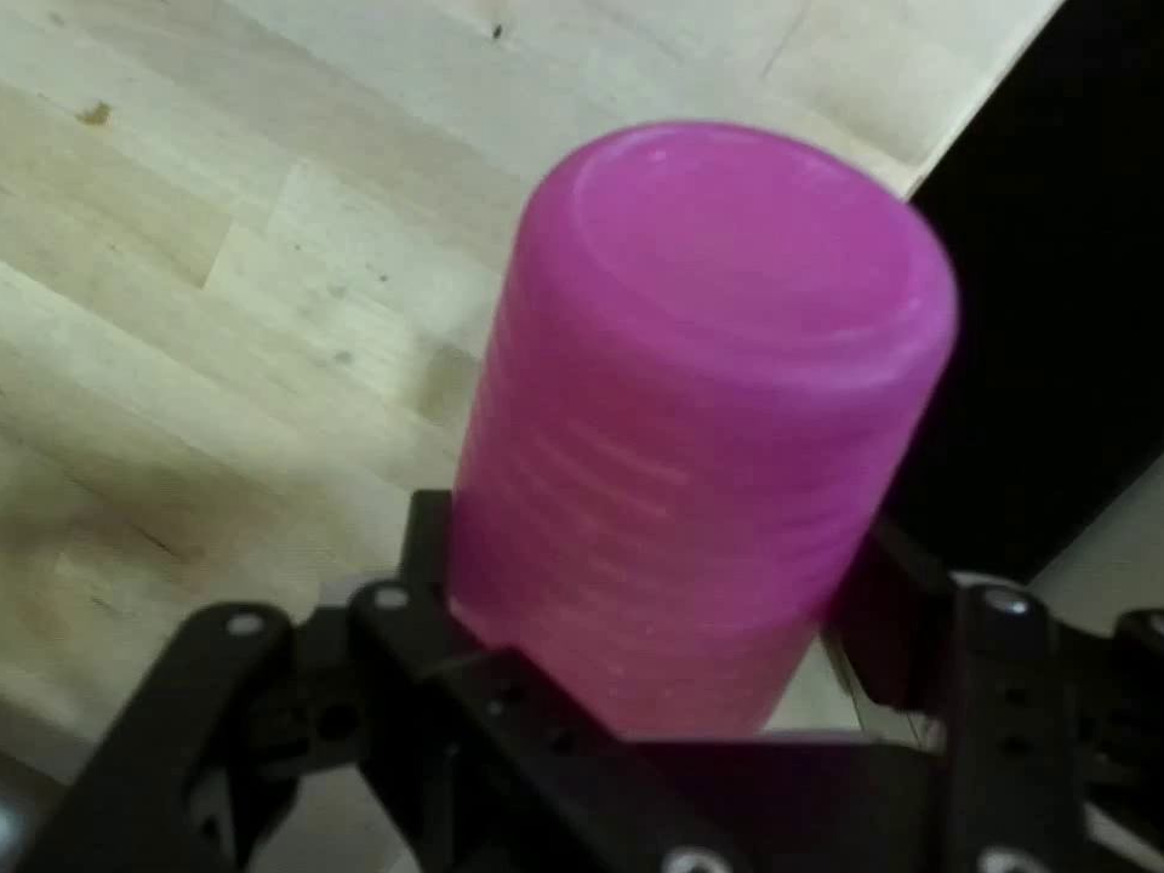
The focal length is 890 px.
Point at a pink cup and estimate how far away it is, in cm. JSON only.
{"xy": [729, 313], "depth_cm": 11.3}
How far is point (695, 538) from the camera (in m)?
0.122
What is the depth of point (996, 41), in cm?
19.4
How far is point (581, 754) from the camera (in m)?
0.084
